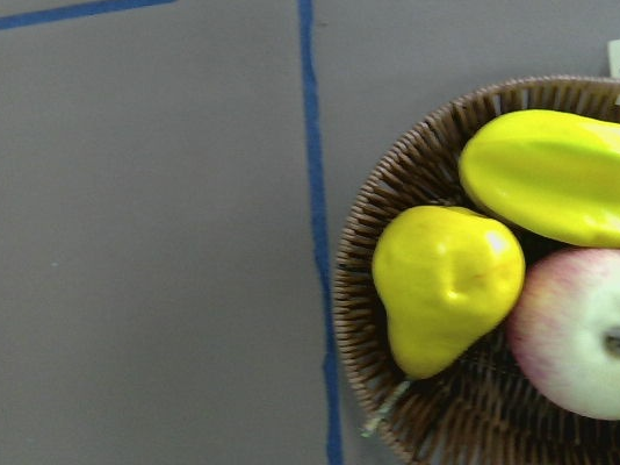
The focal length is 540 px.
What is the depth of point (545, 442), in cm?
28.4
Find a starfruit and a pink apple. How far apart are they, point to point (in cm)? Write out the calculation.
Starfruit: pixel (581, 180), depth ≈ 25.4 cm
Pink apple: pixel (591, 319), depth ≈ 23.6 cm
Gap in the image plane ≈ 6.1 cm
Depth gap = 25.4 - 23.6 = 1.8 cm
Distance = sqrt(gap in the image plane^2 + depth gap^2) = sqrt(6.1^2 + 1.8^2) = 6.4 cm
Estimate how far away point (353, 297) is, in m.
0.29
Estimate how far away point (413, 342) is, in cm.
26.7
